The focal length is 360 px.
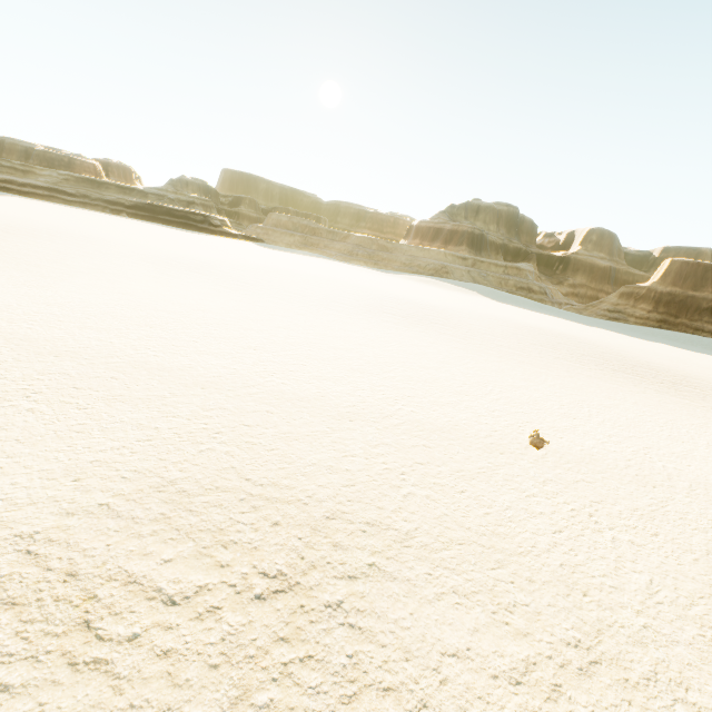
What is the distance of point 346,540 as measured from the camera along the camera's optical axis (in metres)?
5.07

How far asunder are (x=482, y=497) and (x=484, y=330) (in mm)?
22780

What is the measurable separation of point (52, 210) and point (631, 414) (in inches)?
3290

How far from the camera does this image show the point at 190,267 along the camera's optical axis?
28562 mm

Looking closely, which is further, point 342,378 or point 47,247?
point 47,247

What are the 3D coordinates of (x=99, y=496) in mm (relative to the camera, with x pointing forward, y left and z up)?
(4930, 3551, -1949)

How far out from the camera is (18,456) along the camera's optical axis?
17.5 ft

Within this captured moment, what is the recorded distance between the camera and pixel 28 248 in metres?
22.1

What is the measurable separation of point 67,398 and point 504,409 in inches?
453

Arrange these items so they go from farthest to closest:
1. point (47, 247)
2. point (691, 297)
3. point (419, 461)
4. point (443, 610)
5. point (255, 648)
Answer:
point (691, 297)
point (47, 247)
point (419, 461)
point (443, 610)
point (255, 648)

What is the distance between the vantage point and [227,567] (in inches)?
169

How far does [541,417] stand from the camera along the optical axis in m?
11.5

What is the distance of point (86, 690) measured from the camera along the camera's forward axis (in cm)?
298

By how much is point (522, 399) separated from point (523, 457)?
4843 millimetres

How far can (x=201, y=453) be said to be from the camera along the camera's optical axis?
6.29m

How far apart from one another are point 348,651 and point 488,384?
11733 millimetres

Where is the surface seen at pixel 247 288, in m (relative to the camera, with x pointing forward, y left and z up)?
(24.25, 7.39, 4.58)

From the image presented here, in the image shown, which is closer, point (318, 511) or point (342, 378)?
point (318, 511)

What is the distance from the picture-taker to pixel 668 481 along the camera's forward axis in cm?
896

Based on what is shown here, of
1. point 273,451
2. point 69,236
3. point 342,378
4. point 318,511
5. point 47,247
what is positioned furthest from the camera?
point 69,236

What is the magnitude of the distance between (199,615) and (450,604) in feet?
9.56

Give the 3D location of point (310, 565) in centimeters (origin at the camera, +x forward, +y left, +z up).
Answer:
(456, 58, -269)
